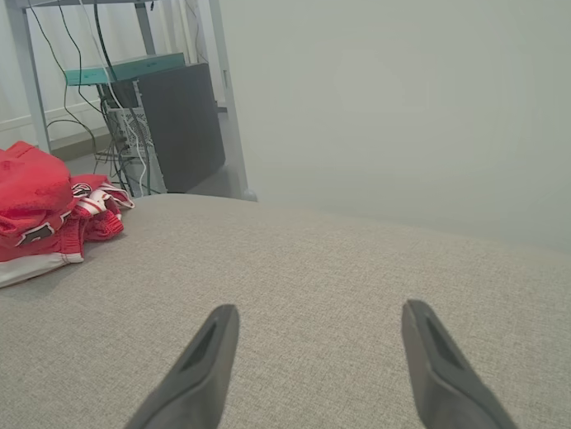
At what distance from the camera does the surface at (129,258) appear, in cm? Maybe 45.1 cm.
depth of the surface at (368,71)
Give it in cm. 75.1 cm.
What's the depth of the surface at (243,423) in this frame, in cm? Roughly 23.3 cm from the viewpoint.
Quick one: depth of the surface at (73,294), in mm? Close to 395 mm.
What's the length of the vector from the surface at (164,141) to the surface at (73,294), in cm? 140.5 cm
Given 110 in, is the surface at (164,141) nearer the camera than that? Yep
